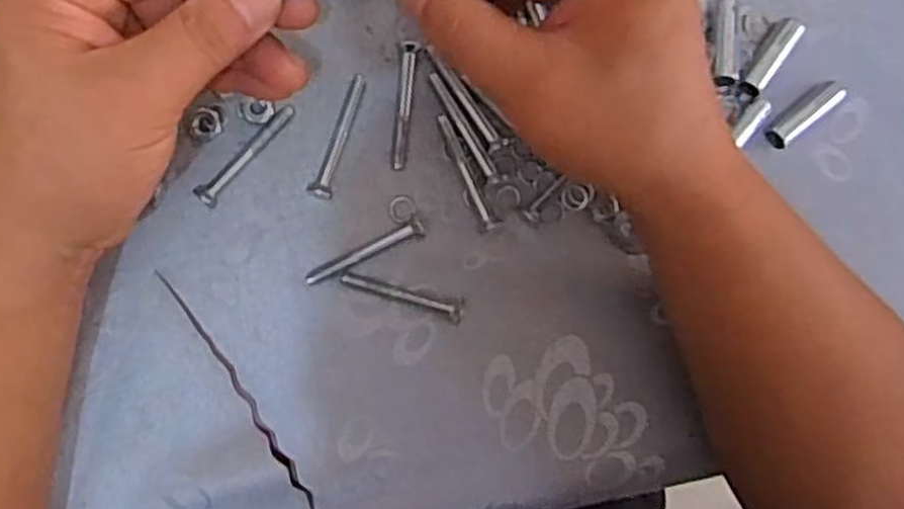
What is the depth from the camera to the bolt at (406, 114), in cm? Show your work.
Opposite edges: (410, 40), (397, 170)
True size across the line of sight ≈ 5.8 cm
Apparent size = √((410 − 397)² + (170 − 40)²) = 131 px
Focal length ≈ 810 px
Distance = focal length × true size / apparent size = 810 × 5.8 / 131 = 35.9 cm
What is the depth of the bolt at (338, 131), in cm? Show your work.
Opposite edges: (356, 75), (317, 197)
True size across the line of sight ≈ 5.6 cm
Apparent size = √((356 − 317)² + (197 − 75)²) = 128 px
Distance = focal length × true size / apparent size = 810 × 5.6 / 128 = 35.4 cm
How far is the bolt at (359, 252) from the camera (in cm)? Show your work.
Opposite edges: (304, 281), (422, 223)
True size across the line of sight ≈ 5.8 cm
Apparent size = √((422 − 304)² + (281 − 223)²) = 131 px
Distance = focal length × true size / apparent size = 810 × 5.8 / 131 = 35.9 cm
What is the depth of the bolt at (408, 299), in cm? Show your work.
Opposite edges: (341, 276), (461, 315)
True size across the line of sight ≈ 5.5 cm
Apparent size = √((461 − 341)² + (315 − 276)²) = 126 px
Distance = focal length × true size / apparent size = 810 × 5.5 / 126 = 35.4 cm
